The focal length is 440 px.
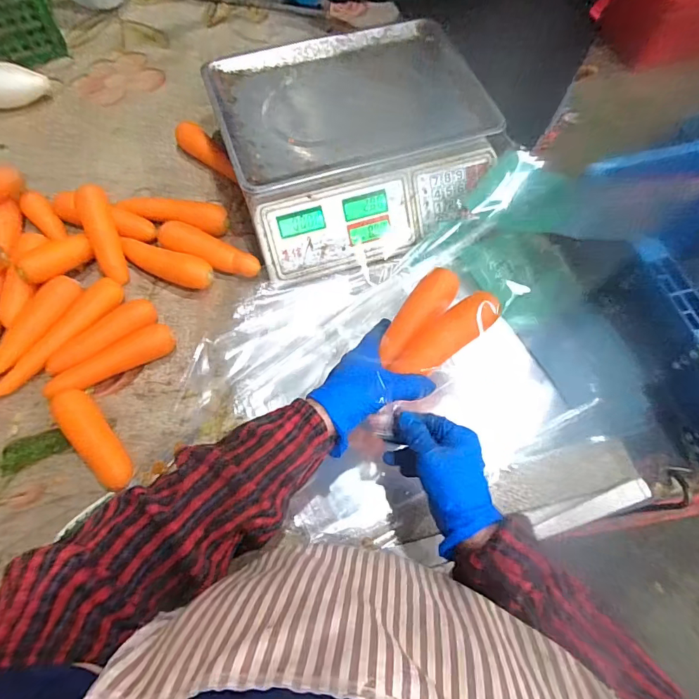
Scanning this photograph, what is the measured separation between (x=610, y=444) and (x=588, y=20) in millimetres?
578

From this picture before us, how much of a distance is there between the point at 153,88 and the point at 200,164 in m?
0.172

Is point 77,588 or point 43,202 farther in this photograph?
point 43,202

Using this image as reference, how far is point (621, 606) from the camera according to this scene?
3.485 ft

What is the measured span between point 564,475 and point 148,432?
453 mm

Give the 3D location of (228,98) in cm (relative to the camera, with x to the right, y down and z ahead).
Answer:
(-15.2, -31.5, 55.8)

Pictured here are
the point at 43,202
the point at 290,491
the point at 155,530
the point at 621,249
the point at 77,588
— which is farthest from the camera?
the point at 43,202

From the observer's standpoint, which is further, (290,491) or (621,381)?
(621,381)

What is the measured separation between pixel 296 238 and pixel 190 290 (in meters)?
0.150

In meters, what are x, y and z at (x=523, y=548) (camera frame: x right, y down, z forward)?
(0.124, 0.142, 0.314)

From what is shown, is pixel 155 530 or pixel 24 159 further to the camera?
pixel 24 159

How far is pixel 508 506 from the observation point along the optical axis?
454mm

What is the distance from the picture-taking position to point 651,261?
0.478m

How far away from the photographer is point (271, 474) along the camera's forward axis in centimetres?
34.7

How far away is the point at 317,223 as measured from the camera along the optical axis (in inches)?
21.25

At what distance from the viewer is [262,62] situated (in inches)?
22.73

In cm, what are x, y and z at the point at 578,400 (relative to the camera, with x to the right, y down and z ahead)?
(25.4, 5.7, 49.5)

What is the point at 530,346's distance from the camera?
1.678 feet

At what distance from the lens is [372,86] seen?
0.573 meters

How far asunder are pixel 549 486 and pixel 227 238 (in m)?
0.493

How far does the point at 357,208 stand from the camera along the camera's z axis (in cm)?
54.8

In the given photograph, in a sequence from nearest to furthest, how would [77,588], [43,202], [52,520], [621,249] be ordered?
1. [77,588]
2. [52,520]
3. [621,249]
4. [43,202]

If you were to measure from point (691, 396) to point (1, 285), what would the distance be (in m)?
0.794
